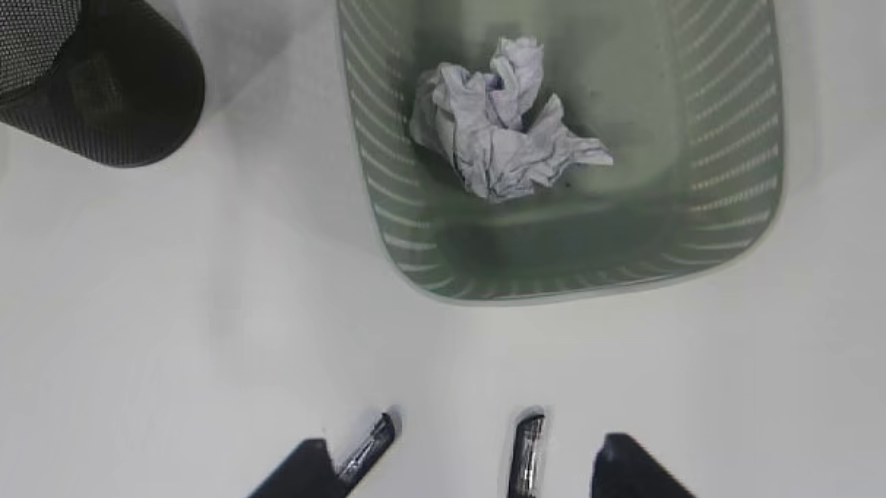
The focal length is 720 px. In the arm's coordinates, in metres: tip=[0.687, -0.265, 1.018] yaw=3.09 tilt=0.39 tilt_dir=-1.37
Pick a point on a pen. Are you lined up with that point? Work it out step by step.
Pen: pixel (525, 465)
Going straight down, the gripper lands at: (496, 335)
Error right in the image ~ 0.013 m
Error up in the image ~ -0.060 m
Image right, in the arm's axes = (cos(yaw), sin(yaw)) = (cos(3.09), sin(3.09)) = (-0.999, 0.052)
Image up, in the arm's axes = (-sin(yaw), cos(yaw)) = (-0.052, -0.999)
Move = error right * image right + error up * image up = 0.013 * (-0.999, 0.052) + (-0.060) * (-0.052, -0.999) = (-0.010, 0.061) m
New position = tip + move = (0.687, -0.265) + (-0.010, 0.061) = (0.677, -0.204) m
Distance to move = sqrt((-0.010)**2 + 0.061**2) = 0.062 m
Lined up (within 0.02 m)? 0.062 >= 0.02, so no
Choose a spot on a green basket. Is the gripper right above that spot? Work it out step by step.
Green basket: pixel (664, 70)
Going straight down, the gripper lands at: (496, 335)
Error right in the image ~ 0.079 m
Error up in the image ~ 0.126 m
Image right, in the arm's axes = (cos(yaw), sin(yaw)) = (cos(3.09), sin(3.09)) = (-0.999, 0.052)
Image up, in the arm's axes = (-sin(yaw), cos(yaw)) = (-0.052, -0.999)
Move = error right * image right + error up * image up = 0.079 * (-0.999, 0.052) + 0.126 * (-0.052, -0.999) = (-0.085, -0.122) m
New position = tip + move = (0.687, -0.265) + (-0.085, -0.122) = (0.602, -0.387) m
Distance to move = sqrt((-0.085)**2 + (-0.122)**2) = 0.149 m
Lined up (within 0.02 m)? 0.149 >= 0.02, so no
